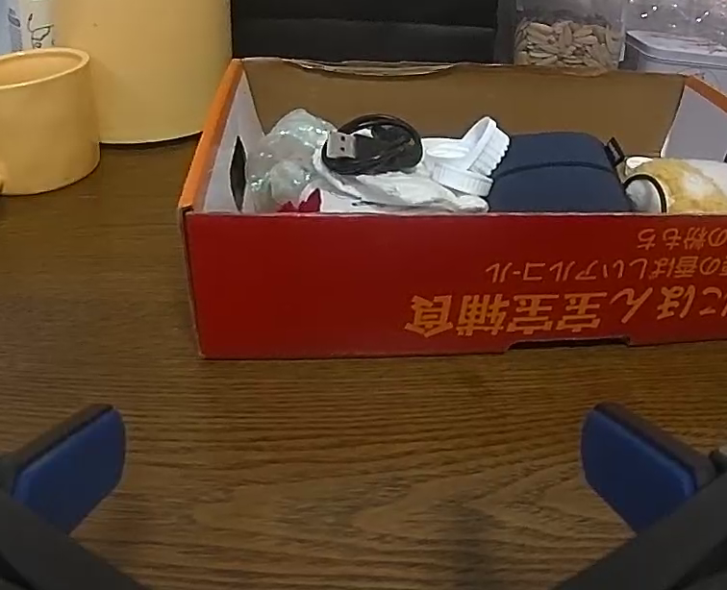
the seed jar at pixel (564, 16) z distance from camera: 0.594 m
the yellow-and-white plush toy at pixel (694, 182)–point (378, 64) distance: 0.226 m
farther from camera (the shallow red cardboard box at pixel (516, 290) vs the yellow mug at pixel (21, 136)): the yellow mug
point (378, 64) behind the yellow-and-white plush toy at pixel (694, 182) (depth): 0.123 m
distance the navy pouch at pixel (555, 182) to the shallow red cardboard box at pixel (516, 290): 0.073 m
